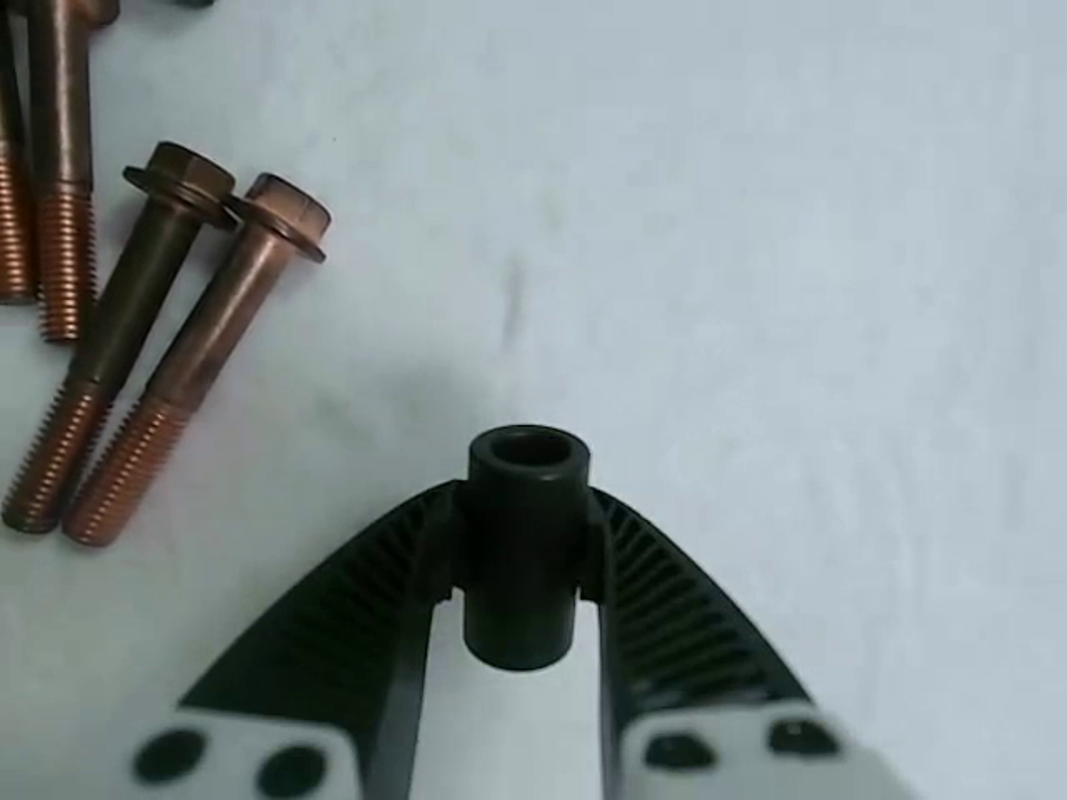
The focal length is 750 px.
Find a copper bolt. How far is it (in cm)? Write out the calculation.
Location: (287, 224)
Endpoints: (63, 519), (304, 194)
Apparent size = √((304 - 63)² + (519 - 194)²) = 405 px
Real size ≈ 7.4 cm
Depth = focal length × real size / apparent size = 750 × 7.4 / 405 = 13.7 cm
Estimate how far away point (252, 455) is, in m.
0.146
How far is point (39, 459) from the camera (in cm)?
13.6
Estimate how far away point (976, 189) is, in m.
0.167
